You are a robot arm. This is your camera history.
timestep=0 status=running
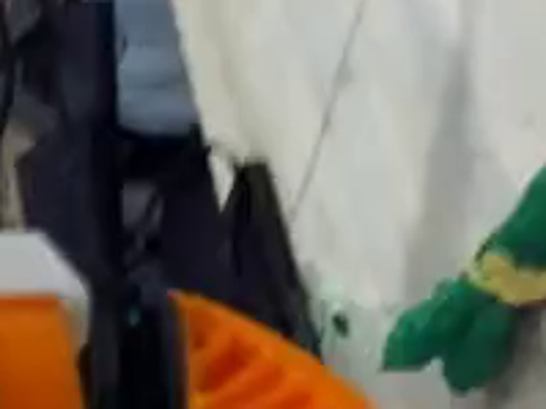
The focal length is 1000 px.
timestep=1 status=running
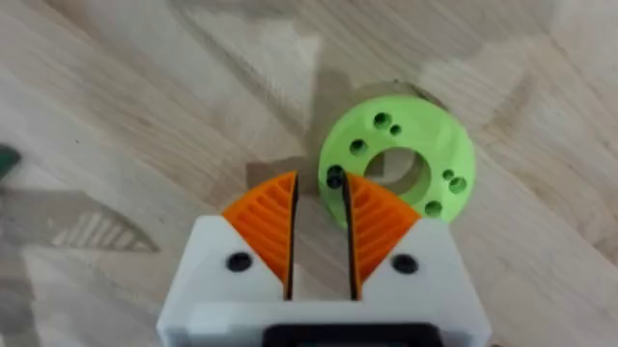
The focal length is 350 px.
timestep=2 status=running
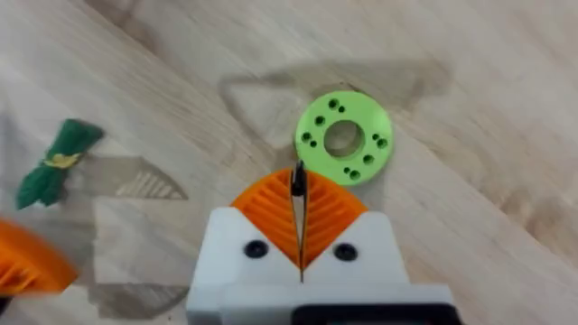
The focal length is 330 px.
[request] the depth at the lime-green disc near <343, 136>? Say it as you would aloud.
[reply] thirty-two centimetres
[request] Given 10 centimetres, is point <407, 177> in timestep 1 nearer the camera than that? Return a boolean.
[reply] false
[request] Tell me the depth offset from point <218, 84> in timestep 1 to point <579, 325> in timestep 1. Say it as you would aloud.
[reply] five centimetres
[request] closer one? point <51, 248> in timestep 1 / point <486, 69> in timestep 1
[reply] point <486, 69> in timestep 1
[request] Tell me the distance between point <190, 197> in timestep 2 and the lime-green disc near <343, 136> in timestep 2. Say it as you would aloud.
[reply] seventeen centimetres
